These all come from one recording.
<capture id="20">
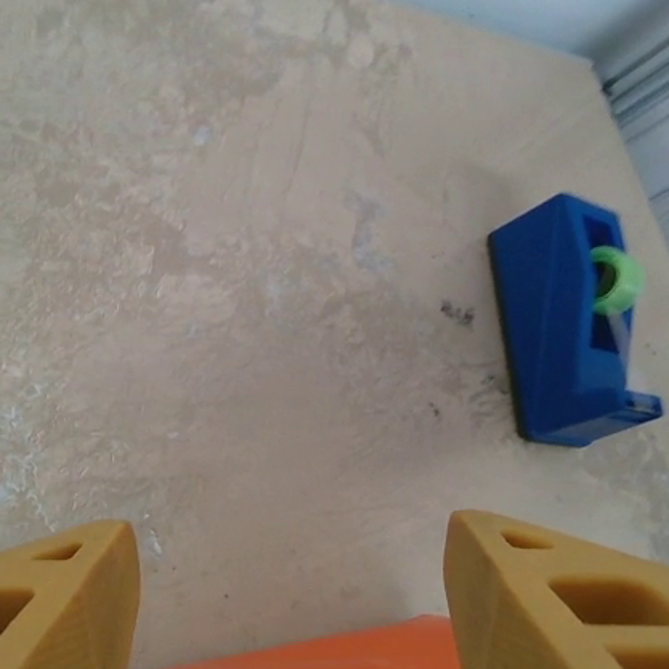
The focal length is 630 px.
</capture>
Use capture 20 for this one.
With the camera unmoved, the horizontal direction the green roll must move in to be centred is left.
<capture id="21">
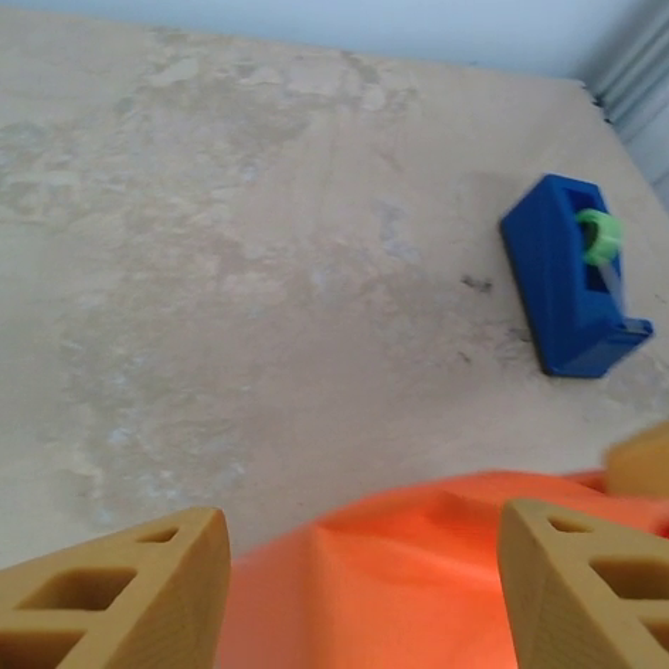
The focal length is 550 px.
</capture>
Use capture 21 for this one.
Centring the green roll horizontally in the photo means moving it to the left.
